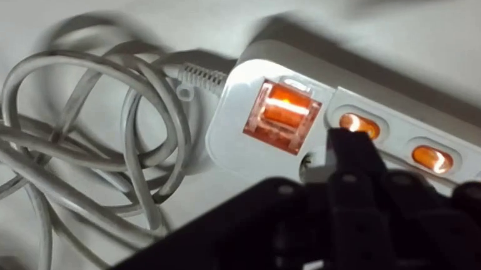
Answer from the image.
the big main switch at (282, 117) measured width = 3.2 centimetres
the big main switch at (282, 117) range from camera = 24.1 centimetres
